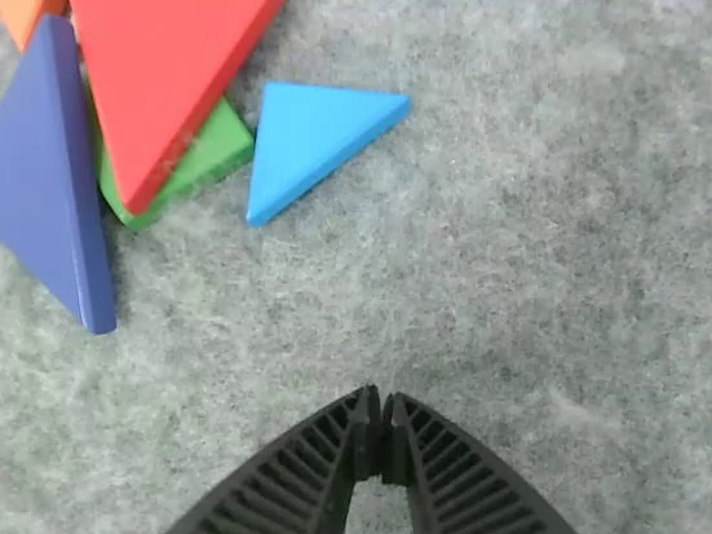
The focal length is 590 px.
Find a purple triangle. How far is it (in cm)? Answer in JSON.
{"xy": [52, 181], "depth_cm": 12.9}
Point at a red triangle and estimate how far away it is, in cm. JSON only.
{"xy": [162, 71], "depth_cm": 12.9}
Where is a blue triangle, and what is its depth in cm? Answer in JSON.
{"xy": [312, 136], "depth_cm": 13.6}
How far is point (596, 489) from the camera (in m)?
0.141
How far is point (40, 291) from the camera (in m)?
0.142
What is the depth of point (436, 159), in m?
0.150
